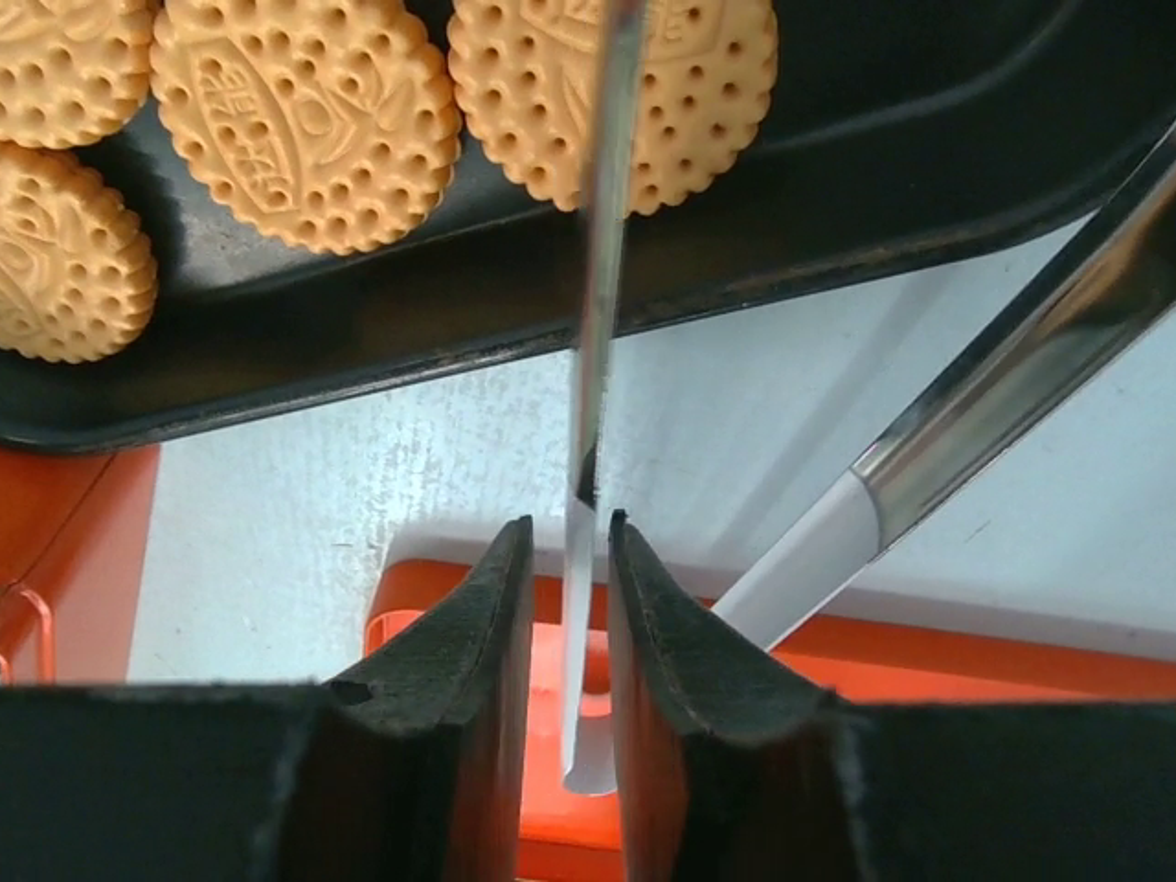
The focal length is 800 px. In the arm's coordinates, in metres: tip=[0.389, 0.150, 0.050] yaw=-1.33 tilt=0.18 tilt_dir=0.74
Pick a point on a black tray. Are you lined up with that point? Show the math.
Black tray: pixel (963, 118)
Where the gripper would land: (584, 409)
Gap right in the image ≈ 0.058 m
Gap up in the image ≈ 0.068 m
Image right, in the arm's axes = (cos(yaw), sin(yaw)) = (cos(-1.33), sin(-1.33)) = (0.238, -0.971)
Image up, in the arm's axes = (-sin(yaw), cos(yaw)) = (0.971, 0.238)
Move = gap right × image right + gap up × image up = 0.058 × (0.238, -0.971) + 0.068 × (0.971, 0.238) = (0.080, -0.040) m
New position = tip + move = (0.389, 0.150) + (0.080, -0.040) = (0.469, 0.110) m
Distance to move = √(0.080² + (-0.040)²) = 0.089 m
Lined up (within 0.02 m)? 0.089 ≥ 0.02, so no
